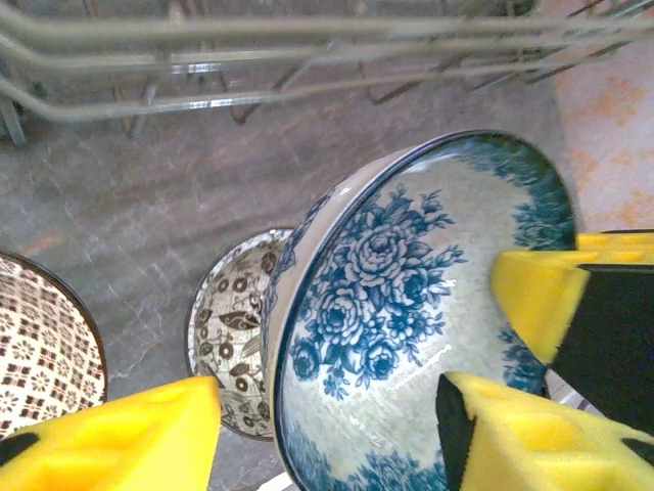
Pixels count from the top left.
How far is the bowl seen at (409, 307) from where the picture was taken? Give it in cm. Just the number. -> 16.4
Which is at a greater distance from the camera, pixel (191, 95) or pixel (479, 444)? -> pixel (191, 95)
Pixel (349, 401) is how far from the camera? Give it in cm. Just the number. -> 14.7
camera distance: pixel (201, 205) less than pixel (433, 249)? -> No
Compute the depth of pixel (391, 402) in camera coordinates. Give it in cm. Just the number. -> 15.3
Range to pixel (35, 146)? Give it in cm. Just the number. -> 21.7
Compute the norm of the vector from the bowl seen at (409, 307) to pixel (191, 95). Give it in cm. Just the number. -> 19.9
